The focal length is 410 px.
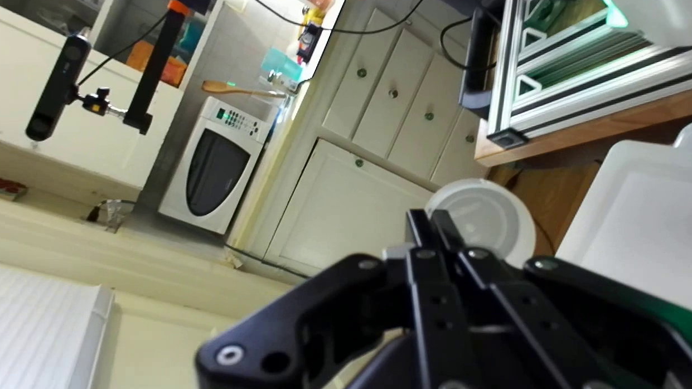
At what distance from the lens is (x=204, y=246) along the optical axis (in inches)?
63.76

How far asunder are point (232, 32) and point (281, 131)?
523 millimetres

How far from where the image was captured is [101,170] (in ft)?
4.504

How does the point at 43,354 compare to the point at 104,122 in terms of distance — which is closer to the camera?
the point at 43,354

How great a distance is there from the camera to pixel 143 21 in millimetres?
1655

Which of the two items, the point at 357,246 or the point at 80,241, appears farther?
the point at 357,246

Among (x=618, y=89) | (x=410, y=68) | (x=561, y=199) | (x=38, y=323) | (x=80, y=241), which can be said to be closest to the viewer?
(x=618, y=89)

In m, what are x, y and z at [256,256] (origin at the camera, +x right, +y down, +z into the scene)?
(-0.347, 0.239, 1.591)

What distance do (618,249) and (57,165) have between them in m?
1.603

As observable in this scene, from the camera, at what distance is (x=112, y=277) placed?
48.82 inches

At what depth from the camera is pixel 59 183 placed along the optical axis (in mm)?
1425

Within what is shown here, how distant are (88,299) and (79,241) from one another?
0.199m

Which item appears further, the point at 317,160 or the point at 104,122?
the point at 317,160

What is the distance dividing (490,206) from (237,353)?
13.7cm

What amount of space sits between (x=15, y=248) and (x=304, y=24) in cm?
123.7

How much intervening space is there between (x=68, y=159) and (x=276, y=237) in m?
0.736

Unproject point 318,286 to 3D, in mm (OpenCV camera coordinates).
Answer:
(-7, 24, 109)

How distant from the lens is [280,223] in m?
1.602

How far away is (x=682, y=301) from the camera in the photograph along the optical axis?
0.224 m

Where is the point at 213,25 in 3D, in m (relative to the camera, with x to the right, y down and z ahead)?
(-0.521, -0.665, 1.617)

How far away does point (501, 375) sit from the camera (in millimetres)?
82

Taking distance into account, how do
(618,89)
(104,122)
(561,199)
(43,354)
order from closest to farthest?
(618,89) → (43,354) → (104,122) → (561,199)

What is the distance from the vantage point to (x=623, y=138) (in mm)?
463
